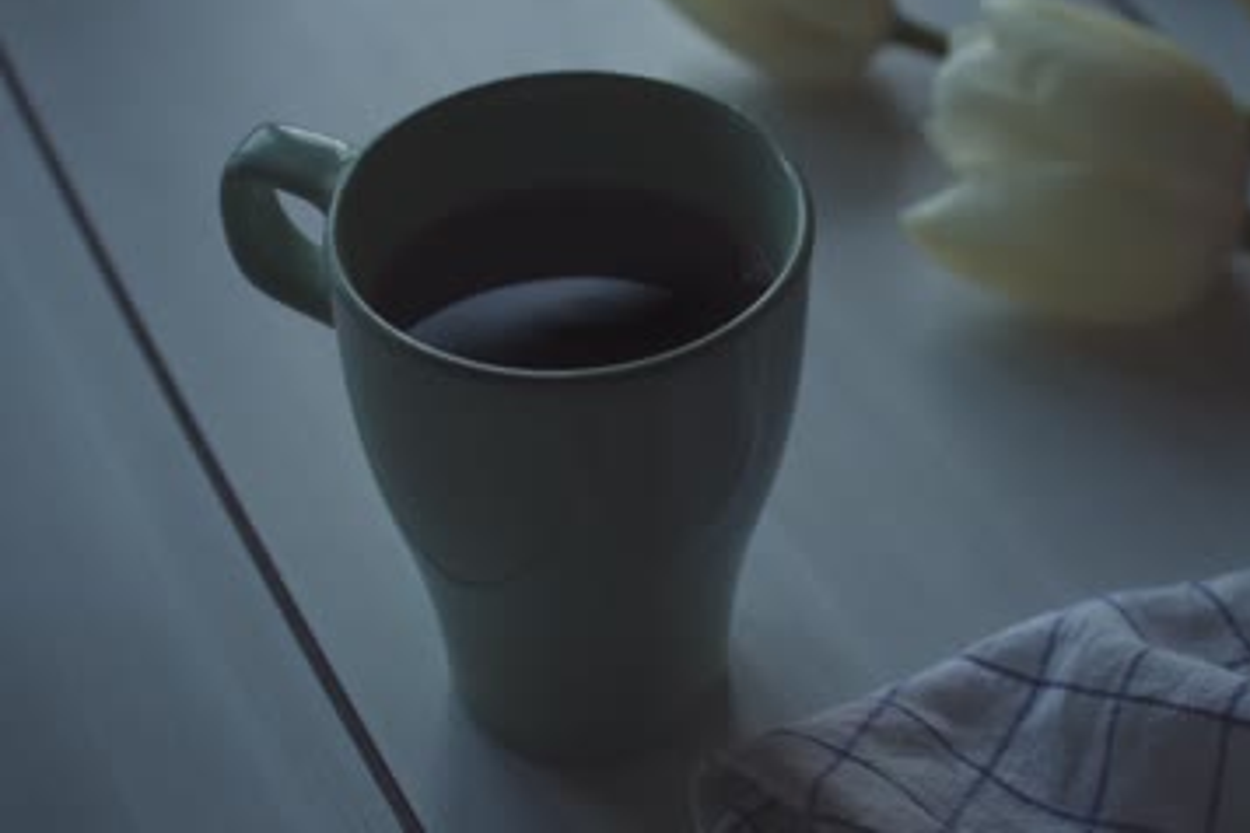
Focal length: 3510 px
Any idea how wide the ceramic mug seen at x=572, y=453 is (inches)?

approximately 3.2 in

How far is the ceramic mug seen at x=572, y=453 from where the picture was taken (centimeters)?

approximately 59.5 cm

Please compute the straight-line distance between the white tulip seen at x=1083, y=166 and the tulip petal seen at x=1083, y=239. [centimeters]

approximately 1.6 cm

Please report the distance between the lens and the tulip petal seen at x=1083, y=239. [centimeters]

approximately 73.0 cm

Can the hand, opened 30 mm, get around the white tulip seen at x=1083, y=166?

no

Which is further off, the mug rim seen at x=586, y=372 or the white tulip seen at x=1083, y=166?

the white tulip

